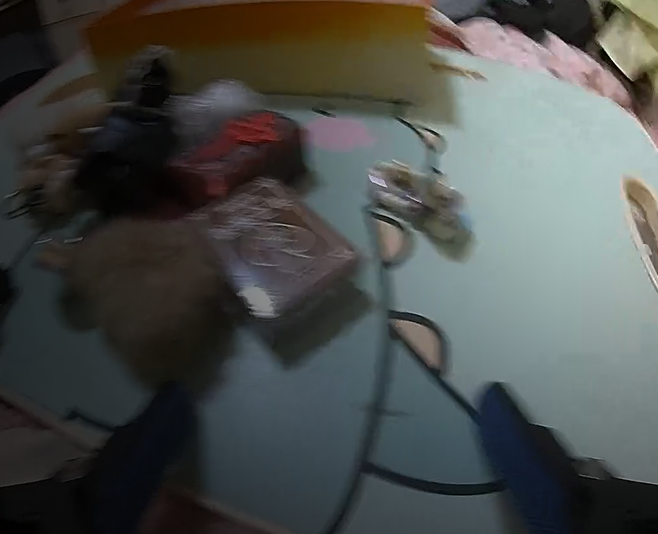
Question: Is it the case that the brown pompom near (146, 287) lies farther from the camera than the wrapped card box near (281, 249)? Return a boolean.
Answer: False

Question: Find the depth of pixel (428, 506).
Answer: 9.6 cm

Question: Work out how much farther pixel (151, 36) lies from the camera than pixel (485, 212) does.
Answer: 3.4 cm

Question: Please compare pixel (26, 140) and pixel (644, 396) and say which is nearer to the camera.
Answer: Pixel (644, 396)

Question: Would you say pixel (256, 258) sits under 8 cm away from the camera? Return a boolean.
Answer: False

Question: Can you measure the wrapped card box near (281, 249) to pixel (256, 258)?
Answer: 0.9 cm

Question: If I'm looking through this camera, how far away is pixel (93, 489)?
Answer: 6.0 cm

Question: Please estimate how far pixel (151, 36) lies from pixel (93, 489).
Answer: 25.2 cm

